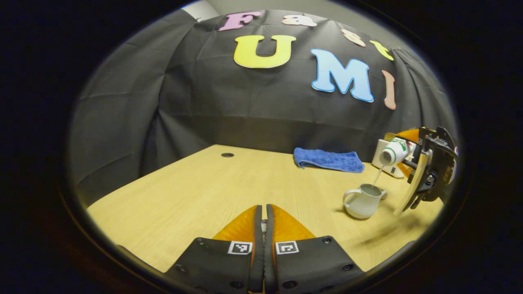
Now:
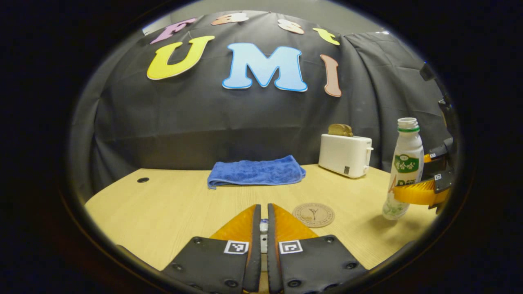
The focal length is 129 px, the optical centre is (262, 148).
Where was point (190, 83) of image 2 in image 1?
[280, 77]
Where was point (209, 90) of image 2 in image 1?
[298, 86]
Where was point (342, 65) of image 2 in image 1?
[397, 80]
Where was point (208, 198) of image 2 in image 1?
[301, 175]
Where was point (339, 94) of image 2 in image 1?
[394, 107]
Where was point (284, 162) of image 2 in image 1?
[349, 156]
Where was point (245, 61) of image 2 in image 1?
[328, 68]
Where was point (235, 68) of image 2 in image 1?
[321, 73]
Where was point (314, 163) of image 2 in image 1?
[368, 162]
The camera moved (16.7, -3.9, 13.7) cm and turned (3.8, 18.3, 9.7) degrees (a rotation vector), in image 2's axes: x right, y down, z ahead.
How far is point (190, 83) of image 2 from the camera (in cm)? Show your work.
Same point in image 1: (280, 77)
Lens distortion: too large to triangulate
Depth ≈ 43.6 cm
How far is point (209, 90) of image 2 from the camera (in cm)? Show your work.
Same point in image 1: (298, 86)
Lens distortion: too large to triangulate
Depth ≈ 46.2 cm
